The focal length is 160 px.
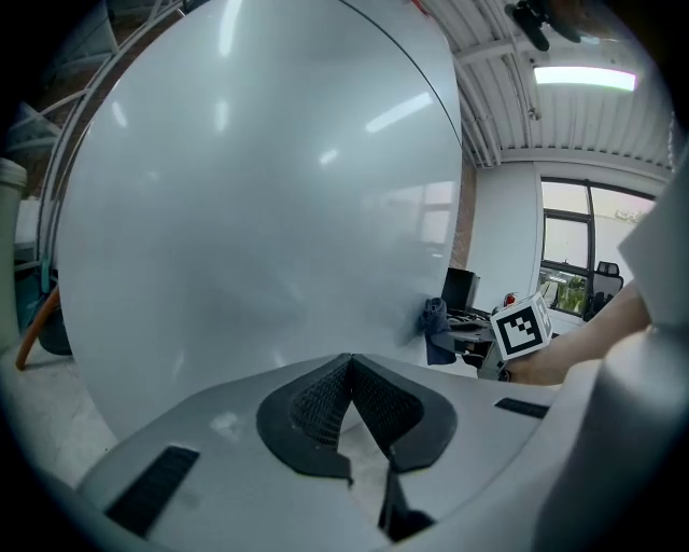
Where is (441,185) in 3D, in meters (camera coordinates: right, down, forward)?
(0.170, -0.164, 0.253)

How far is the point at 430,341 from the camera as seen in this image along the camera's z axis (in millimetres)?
283

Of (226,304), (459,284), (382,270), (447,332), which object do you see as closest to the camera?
(226,304)

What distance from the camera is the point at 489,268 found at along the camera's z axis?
6.883 feet

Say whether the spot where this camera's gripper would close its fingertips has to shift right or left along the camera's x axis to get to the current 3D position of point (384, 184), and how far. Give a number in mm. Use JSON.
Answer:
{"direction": "right", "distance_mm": 31}

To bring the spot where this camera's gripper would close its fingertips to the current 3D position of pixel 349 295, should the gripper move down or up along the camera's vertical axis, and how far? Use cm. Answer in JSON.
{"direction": "up", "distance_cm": 3.3}

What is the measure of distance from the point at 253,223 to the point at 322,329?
0.109m

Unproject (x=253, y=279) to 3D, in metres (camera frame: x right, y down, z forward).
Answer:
(-0.065, 0.003, 0.102)

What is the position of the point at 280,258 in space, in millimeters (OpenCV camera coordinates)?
(-49, -13, 111)

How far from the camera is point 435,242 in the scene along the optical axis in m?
0.271

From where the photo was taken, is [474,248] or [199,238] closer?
[199,238]

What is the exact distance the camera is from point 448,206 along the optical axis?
0.286 metres

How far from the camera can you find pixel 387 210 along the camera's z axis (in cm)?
16.9

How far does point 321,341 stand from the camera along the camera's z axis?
6.08 inches

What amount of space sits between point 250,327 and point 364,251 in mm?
120

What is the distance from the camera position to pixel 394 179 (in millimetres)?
166

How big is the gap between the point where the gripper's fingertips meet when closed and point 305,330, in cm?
5.5

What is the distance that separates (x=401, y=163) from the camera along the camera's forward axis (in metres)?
0.168

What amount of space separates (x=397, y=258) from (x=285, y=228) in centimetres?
14.1

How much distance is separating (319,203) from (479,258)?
9.891 ft

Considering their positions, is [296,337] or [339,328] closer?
[296,337]

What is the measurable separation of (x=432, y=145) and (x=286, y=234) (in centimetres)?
27.8

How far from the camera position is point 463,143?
5.791ft

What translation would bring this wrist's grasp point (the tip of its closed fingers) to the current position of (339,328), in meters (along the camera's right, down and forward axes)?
(-0.017, 0.001, 0.056)

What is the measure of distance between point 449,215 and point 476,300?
2671 mm

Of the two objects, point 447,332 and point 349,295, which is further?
point 447,332

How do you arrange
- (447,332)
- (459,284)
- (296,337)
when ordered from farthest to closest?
(459,284) → (447,332) → (296,337)
